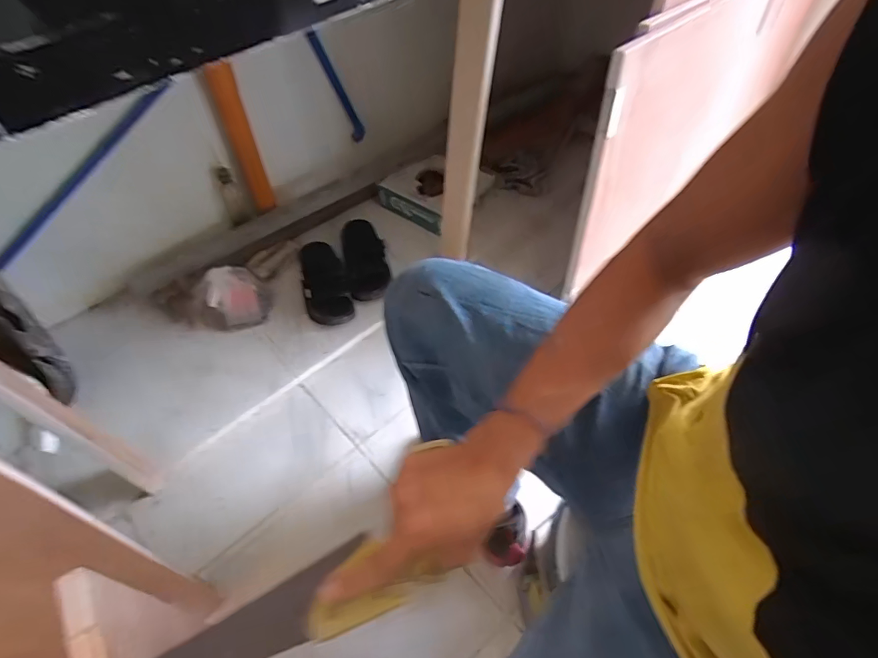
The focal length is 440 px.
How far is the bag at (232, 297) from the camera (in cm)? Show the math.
Opposite edges: (203, 297), (270, 297)
Physical span ≈ 14.9 cm
Span in the image = 270 − 203 = 67 px
Distance from the camera = focal length × physical span / span in the image = 440 × 14.9 / 67 = 97.9 cm
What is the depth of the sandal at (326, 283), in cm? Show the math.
Opposite edges: (312, 242), (335, 325)
Physical span ≈ 20.3 cm
Span in the image = √((335 − 312)² + (325 − 242)²) = 86 px
Distance from the camera = focal length × physical span / span in the image = 440 × 20.3 / 86 = 103.9 cm
